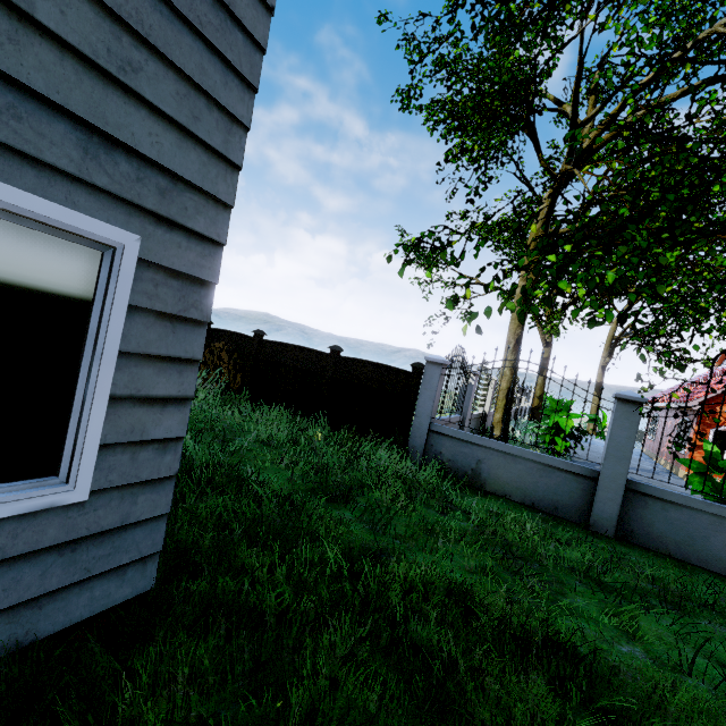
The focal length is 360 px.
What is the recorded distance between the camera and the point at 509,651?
2.58 meters

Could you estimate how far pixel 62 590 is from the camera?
1.89 meters

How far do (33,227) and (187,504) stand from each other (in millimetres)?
2942

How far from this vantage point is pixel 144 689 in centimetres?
192

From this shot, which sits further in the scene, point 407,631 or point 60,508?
point 407,631

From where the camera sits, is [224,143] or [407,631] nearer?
[224,143]

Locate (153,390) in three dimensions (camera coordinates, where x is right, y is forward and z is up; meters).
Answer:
(-1.21, 2.09, -0.16)

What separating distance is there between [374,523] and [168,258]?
3.72m

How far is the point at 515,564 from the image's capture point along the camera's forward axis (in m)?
4.17

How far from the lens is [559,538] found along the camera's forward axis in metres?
5.24

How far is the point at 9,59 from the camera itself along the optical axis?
1371 millimetres

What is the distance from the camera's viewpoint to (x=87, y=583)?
2.00 meters

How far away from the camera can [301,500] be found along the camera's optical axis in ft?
14.4

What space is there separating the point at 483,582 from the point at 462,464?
369cm

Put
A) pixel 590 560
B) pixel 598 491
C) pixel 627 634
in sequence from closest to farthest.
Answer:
1. pixel 627 634
2. pixel 590 560
3. pixel 598 491

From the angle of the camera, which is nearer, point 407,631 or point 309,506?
point 407,631

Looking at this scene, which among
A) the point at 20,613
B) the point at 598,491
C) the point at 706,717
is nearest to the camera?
the point at 20,613

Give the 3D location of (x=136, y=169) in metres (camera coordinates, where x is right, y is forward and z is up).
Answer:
(-1.13, 1.81, 0.97)

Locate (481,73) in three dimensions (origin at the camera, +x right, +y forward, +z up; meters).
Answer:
(3.48, 10.66, 8.51)

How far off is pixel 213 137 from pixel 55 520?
221 cm

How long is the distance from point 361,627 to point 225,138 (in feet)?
11.3

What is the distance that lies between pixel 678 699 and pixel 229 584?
3.38m

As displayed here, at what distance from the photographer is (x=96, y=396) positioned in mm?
1845
